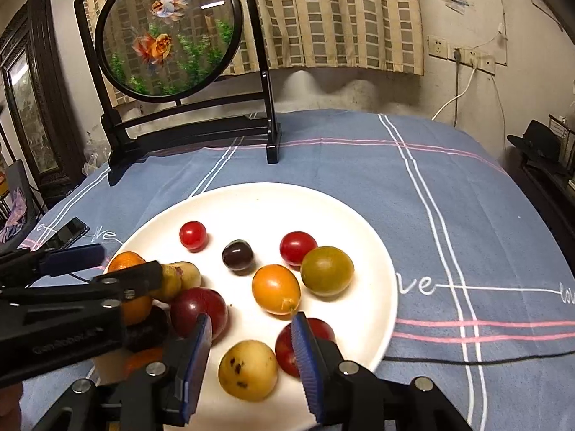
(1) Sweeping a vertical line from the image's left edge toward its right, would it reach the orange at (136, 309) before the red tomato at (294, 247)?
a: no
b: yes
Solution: b: yes
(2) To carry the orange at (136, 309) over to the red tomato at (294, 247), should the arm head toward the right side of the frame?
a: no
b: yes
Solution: b: yes
